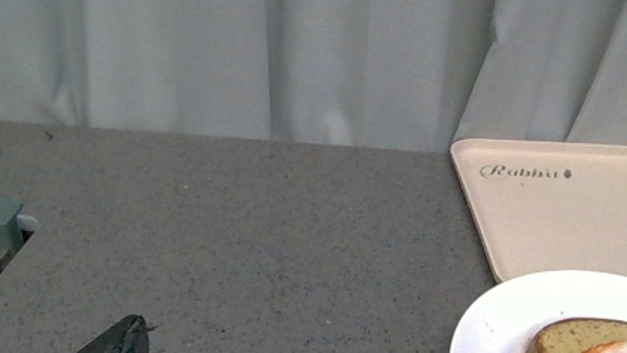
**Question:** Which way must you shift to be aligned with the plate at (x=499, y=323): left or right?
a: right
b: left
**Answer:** a

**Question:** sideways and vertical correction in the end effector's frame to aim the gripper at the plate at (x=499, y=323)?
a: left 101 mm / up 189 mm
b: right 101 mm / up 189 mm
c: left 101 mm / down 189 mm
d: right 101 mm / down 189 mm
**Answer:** d

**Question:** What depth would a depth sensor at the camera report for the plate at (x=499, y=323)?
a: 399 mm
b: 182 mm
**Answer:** a

